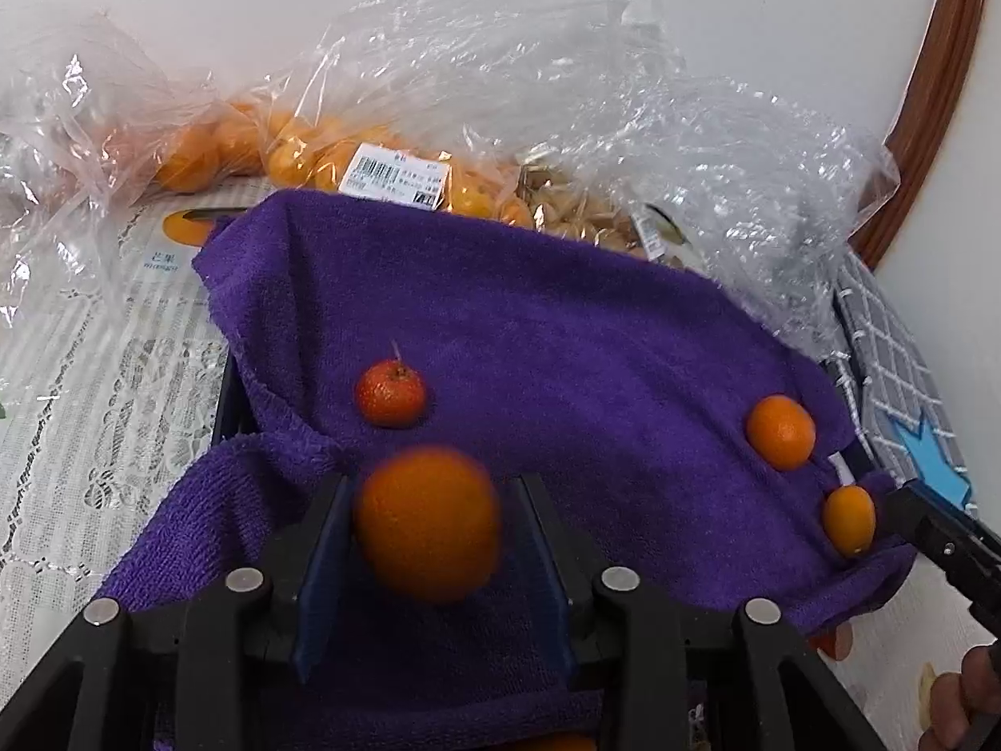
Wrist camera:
If the camera fired its flash, would the small red fruit @ (392, 388) catch more of that light than the orange @ (428, 514)?
no

If a waterline drawn on the image rose steadily from its bottom edge, which of the small red fruit @ (392, 388) or the orange @ (428, 514) would it reach first?
the orange

